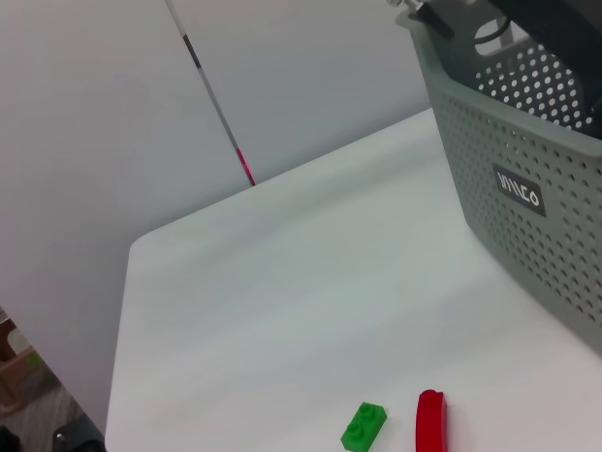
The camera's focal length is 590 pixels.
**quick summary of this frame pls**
A white table against a pale wall holds a grey perforated basket at the right, with a small green toy brick and a red elongated object near the bottom edge.

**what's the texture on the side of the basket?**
rows of small round holes

**How far does pixel x=391, y=163 lie from the point of view of this shot? Use meters. Digits only.**
0.704

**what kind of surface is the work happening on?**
It's a plain white tabletop pushed up against a pale wall.

**Work out how far the bin @ x=532, y=187 is from the camera's viewpoint. Use meters. Digits only.**
0.337

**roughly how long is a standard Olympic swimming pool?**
An Olympic swimming pool is 50 metres long.

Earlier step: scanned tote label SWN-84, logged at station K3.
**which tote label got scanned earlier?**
The scanned tote label was SWN-84.

**Estimate the real-world distance between the bin @ x=532, y=187 and pixel x=353, y=49. Use meters. Digits only.**
0.488

**Is it more than 1 m from the camera to pixel x=353, y=49?**
no

